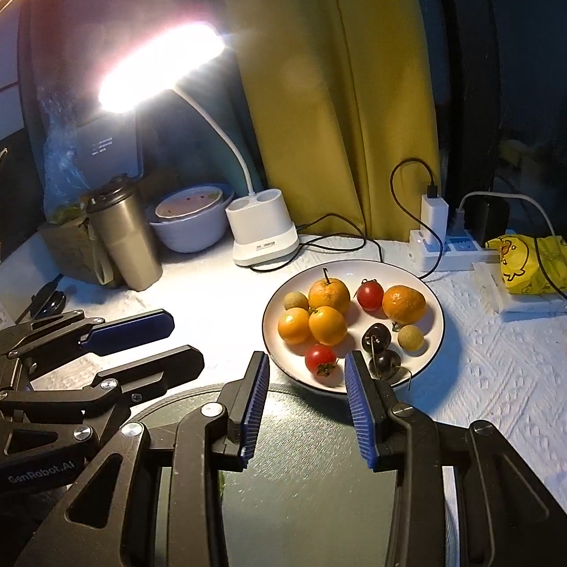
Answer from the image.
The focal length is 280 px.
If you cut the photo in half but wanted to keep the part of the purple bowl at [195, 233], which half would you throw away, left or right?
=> right
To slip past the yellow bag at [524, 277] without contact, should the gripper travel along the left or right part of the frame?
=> left
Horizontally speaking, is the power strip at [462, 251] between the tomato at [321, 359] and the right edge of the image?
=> yes
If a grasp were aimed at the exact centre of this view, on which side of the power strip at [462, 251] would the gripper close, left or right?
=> left
